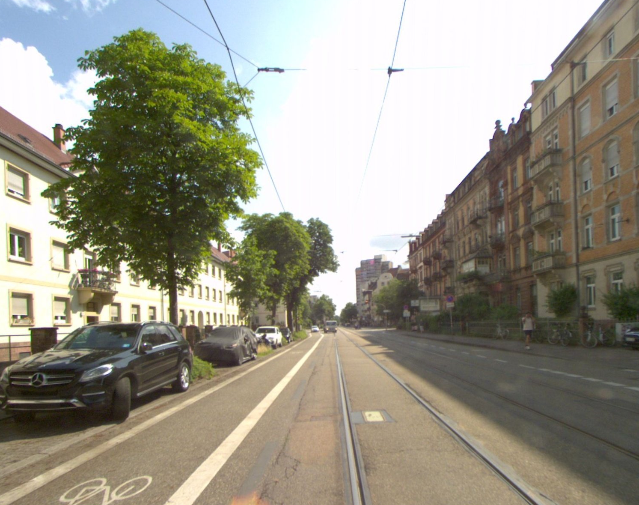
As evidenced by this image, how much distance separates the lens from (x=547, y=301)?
27.6 metres

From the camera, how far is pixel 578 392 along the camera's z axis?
7.69m

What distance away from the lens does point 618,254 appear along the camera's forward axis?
23.3m

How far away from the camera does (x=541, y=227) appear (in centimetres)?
3155

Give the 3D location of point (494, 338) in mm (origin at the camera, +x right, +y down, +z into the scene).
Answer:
(12210, 5975, 26238)

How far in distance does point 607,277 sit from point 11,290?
32.8m

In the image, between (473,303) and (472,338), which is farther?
(473,303)

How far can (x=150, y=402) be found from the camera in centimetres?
874

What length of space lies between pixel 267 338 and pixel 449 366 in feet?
46.1

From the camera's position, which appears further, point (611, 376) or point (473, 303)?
point (473, 303)

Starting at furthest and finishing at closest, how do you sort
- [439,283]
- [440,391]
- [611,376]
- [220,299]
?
[439,283] > [220,299] > [611,376] > [440,391]

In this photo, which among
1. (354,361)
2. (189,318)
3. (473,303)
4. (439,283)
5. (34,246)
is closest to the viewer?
(354,361)

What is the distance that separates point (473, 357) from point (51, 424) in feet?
47.7

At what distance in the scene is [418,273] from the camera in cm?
7904

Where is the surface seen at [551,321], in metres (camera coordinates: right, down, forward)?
(14.91, 4.47, 24.31)

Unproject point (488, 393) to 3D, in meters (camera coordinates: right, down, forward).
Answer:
(3.68, 3.03, 7.94)

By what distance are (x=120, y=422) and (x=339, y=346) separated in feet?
68.1

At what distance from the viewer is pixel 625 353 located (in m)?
14.6

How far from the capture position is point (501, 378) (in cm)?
986

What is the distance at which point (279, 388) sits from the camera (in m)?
9.99

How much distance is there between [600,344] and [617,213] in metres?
12.2

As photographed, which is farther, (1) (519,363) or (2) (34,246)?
(2) (34,246)

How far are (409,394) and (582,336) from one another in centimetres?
1256
